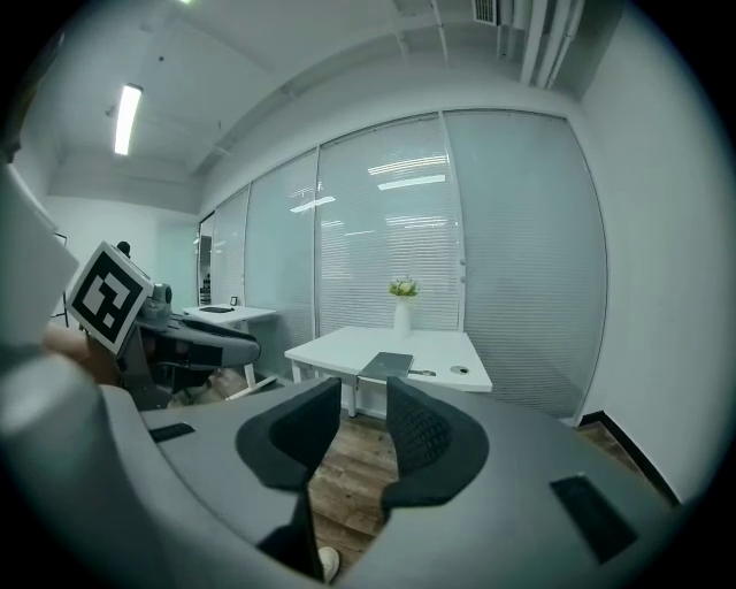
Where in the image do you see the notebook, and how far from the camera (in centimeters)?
(386,366), 55.0 centimetres
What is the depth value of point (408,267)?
107.9 centimetres.
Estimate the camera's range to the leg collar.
Not in view.
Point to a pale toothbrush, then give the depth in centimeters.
Not in view.
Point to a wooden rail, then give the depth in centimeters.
Not in view.
